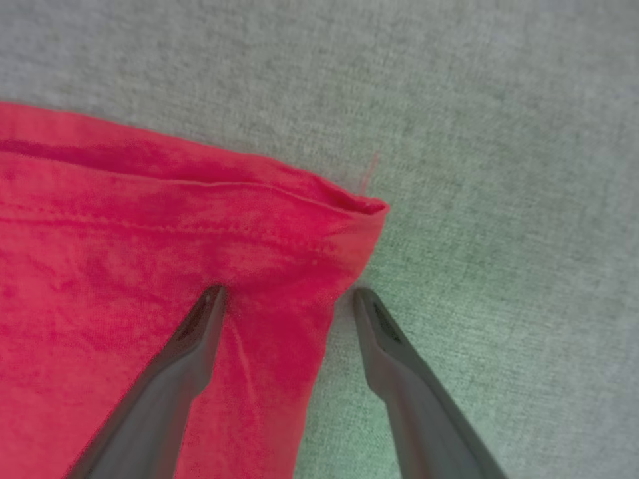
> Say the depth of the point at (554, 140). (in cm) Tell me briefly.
Close to 11.7 cm.
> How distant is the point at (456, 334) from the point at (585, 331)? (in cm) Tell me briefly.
Just about 5.1 cm.
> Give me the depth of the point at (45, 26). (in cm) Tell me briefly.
It's roughly 8.4 cm from the lens.
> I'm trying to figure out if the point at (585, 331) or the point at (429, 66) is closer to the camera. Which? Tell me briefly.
That's the point at (429, 66).
